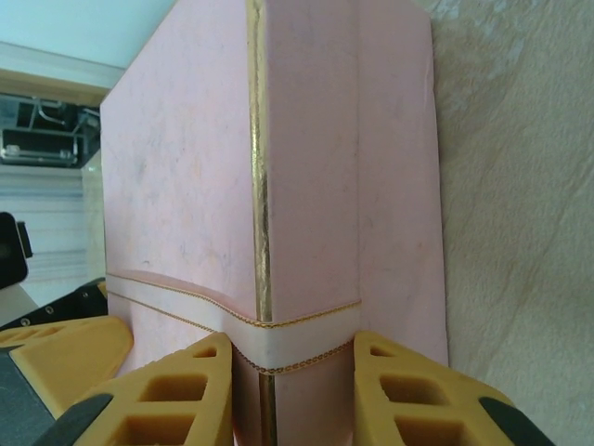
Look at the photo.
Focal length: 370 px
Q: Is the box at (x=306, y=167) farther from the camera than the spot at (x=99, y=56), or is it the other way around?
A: the spot at (x=99, y=56)
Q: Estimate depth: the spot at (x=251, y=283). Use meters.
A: around 0.079 m
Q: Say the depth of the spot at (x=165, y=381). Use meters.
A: around 0.070 m
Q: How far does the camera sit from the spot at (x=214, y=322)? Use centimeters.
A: around 9.4 cm
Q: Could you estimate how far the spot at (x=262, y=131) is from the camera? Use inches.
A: around 3.0 in
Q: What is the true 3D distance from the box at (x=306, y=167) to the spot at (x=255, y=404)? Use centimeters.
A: around 5.2 cm
